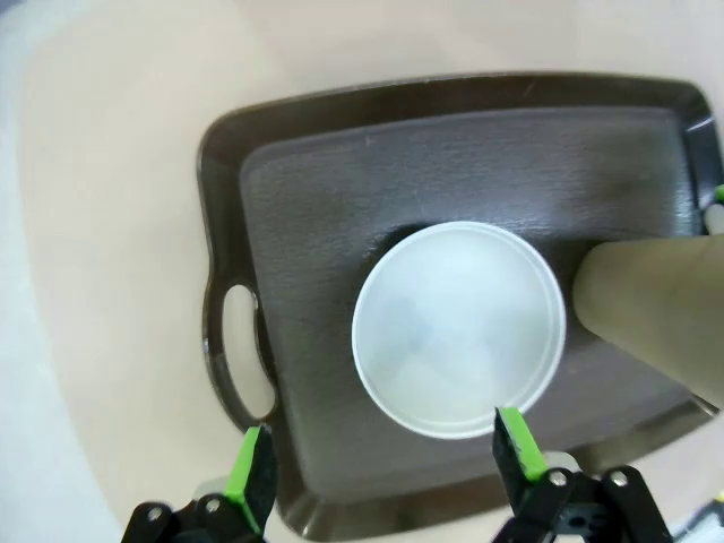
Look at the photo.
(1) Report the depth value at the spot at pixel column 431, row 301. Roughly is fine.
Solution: The camera is 236 mm from the spot at pixel column 431, row 301.
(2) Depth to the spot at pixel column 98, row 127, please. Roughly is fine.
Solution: I'd estimate 214 mm.
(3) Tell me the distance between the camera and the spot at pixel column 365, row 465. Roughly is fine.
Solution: That's 256 mm.
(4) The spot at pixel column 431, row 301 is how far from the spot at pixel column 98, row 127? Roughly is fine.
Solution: Roughly 237 mm.
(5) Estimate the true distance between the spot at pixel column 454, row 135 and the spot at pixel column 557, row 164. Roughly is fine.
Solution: 78 mm
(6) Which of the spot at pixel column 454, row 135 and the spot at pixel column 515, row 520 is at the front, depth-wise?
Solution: I'd say the spot at pixel column 515, row 520.
